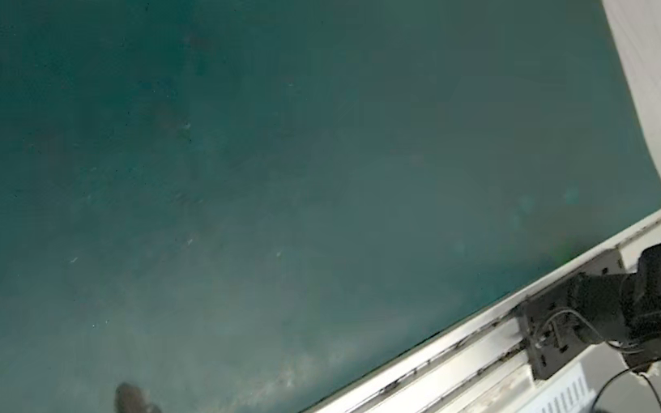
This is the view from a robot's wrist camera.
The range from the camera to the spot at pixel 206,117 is 15.1 inches.
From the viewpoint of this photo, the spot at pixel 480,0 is 21.8 inches away.
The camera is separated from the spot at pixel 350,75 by 17.8 inches.
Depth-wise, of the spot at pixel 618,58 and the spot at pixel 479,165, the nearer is the spot at pixel 479,165.
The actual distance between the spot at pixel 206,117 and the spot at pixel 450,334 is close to 10.3 inches.
